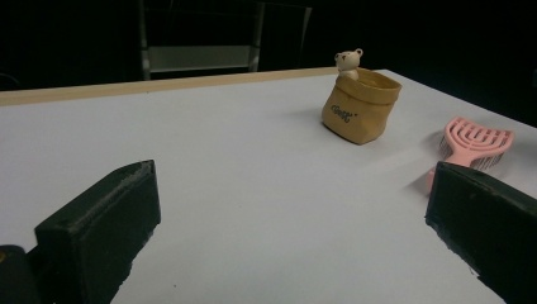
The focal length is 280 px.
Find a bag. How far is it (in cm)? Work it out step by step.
Position in the image: (360, 105)
Endpoints: (334, 86), (390, 110)
Apparent size = sqrt((390 - 334)**2 + (110 - 86)**2) = 61 px
Real size ~ 7.4 cm
Distance from the camera = focal length * real size / apparent size = 280 * 7.4 / 61 = 34.0 cm
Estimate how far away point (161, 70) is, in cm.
165.6
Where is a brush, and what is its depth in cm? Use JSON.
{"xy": [474, 143], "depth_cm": 34.2}
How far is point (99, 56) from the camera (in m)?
1.188
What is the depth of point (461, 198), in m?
0.074
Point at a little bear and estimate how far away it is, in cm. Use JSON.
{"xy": [348, 61], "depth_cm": 32.9}
